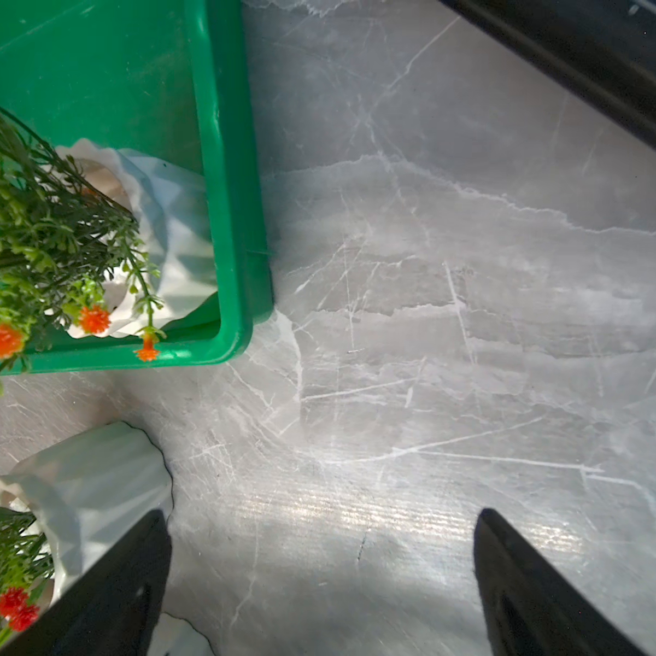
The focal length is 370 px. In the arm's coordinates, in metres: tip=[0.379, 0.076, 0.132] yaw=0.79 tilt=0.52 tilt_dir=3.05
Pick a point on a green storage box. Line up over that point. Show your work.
Green storage box: at (126, 74)
Spot straight below the gripper: (396, 403)
Error right in the picture: about -0.185 m
Error up in the picture: about 0.195 m
Picture right, in the arm's axes = (cos(yaw), sin(yaw)) = (cos(0.79), sin(0.79)) = (0.704, 0.710)
Picture up, in the arm's axes = (-sin(yaw), cos(yaw)) = (-0.710, 0.704)
Move = error right * picture right + error up * picture up = -0.185 * (0.704, 0.710) + 0.195 * (-0.710, 0.704) = (-0.269, 0.006) m
Target = tip + move = (0.379, 0.076) + (-0.269, 0.006) = (0.110, 0.082) m
Length of the move = sqrt((-0.269)^2 + 0.006^2) = 0.269 m
Already lined up (within 0.02 m)? 0.269 >= 0.02, so no
